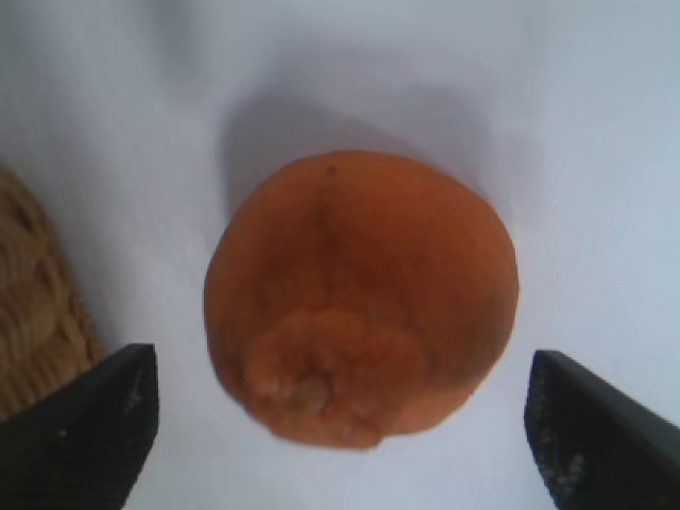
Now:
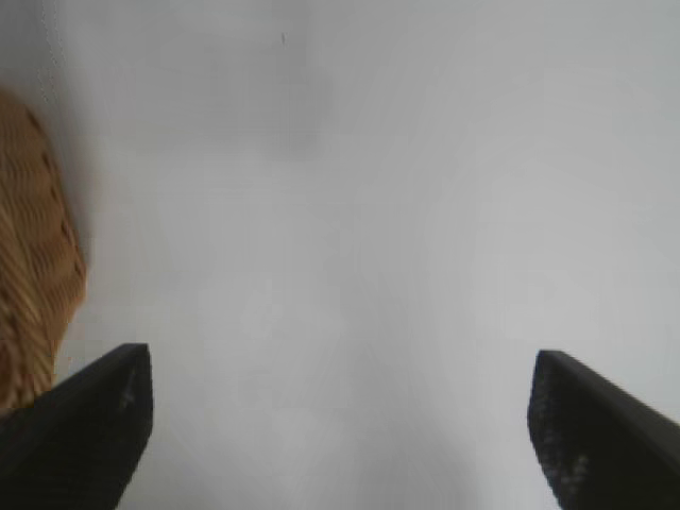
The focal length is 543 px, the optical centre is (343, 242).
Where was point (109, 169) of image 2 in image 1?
[179, 322]
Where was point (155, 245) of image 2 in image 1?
[247, 420]
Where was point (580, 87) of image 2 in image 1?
out of view
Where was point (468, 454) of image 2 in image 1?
out of view
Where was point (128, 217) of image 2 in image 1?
[207, 383]
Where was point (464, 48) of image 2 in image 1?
out of view
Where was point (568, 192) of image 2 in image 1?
out of view
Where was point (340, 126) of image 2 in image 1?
[545, 272]
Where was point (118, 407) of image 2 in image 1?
on the gripper
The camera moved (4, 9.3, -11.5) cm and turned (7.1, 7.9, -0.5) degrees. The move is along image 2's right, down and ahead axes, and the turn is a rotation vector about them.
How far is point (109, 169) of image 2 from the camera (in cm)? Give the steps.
Same point in image 1: (179, 322)
Lens distortion: small
Without the rotation = (179, 322) rotated by (-7.1, -7.9, 0.5) degrees = (86, 397)
Shift in y = 397 - 169 = 228 px
Pixels from centre = 397 - 242 = 155 px
Depth = (focal length * move down - pixels from centre * move ahead) / shift = (543 * 9.3 - 155 * (-11.5)) / 228 = (5049.9 - (-1782.5)) / 228 = 6832.4 / 228 = 30.0 cm
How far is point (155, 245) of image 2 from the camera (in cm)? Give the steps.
Same point in image 1: (247, 420)
Lens distortion: small
Without the rotation = (247, 420) rotated by (-7.1, -7.9, 0.5) degrees = (158, 505)
Shift in y = 505 - 245 = 260 px
Pixels from centre = 505 - 242 = 263 px
Depth = (focal length * move down - pixels from centre * move ahead) / shift = (543 * 9.3 - 263 * (-11.5)) / 260 = (5049.9 - (-3024.5)) / 260 = 8074.4 / 260 = 31.1 cm
